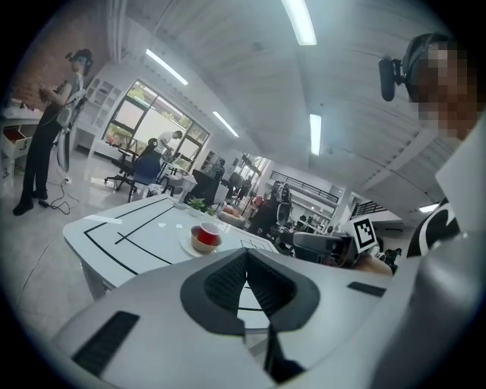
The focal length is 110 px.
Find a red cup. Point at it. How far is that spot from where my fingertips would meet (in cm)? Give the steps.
Where the fingertips would meet: at (252, 246), depth: about 11.0 cm
Red cup: at (208, 234), depth: about 35.7 cm
Forward = object depth - fingertip depth = 35.7 - 11.0 = 24.7 cm
Right of the fingertips: about -12.8 cm
Down from the fingertips: about 7.9 cm
Total distance = sqrt(forward^2 + right^2 + down^2) = sqrt(24.7^2 + (-12.8)^2 + 7.9^2) = 28.9 cm
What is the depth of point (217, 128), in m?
4.52
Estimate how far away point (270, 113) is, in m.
2.32
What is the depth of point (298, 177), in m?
4.25
